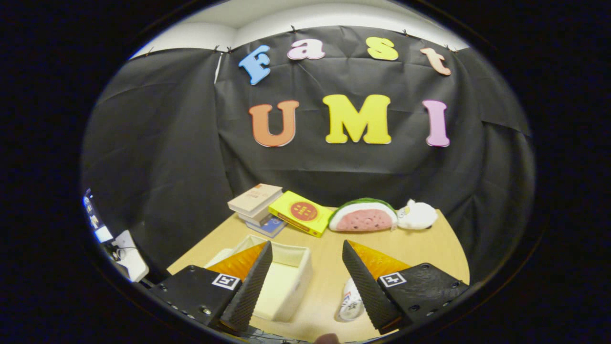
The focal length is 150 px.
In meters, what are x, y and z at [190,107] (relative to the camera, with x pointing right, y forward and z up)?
(-0.806, 0.692, 0.526)

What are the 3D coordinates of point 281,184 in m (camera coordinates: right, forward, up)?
(-0.181, 0.980, -0.066)

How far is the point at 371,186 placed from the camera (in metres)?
0.818

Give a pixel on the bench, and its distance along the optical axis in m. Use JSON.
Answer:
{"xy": [419, 245], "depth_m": 0.427}

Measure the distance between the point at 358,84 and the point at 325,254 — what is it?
0.949 metres

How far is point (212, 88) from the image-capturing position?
79.7 centimetres

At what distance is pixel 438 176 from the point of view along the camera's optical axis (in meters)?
0.673

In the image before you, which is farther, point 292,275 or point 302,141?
point 302,141

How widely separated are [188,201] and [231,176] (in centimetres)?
40.7

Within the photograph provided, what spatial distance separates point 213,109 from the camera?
0.876 metres

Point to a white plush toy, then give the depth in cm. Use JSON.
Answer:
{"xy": [417, 215], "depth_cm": 51.0}

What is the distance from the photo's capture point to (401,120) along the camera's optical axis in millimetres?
670

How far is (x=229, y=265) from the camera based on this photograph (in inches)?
3.38

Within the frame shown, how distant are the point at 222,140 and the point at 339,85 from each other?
2.959 ft

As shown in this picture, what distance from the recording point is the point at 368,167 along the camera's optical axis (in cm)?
79.8

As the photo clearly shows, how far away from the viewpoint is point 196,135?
2.628 ft

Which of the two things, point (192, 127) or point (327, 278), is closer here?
point (327, 278)

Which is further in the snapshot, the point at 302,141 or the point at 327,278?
the point at 302,141

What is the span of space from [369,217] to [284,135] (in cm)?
69.2

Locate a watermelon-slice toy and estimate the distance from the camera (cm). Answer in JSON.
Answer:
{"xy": [363, 217], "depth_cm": 56.7}

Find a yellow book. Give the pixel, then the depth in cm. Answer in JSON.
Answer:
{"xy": [300, 213], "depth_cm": 64.9}
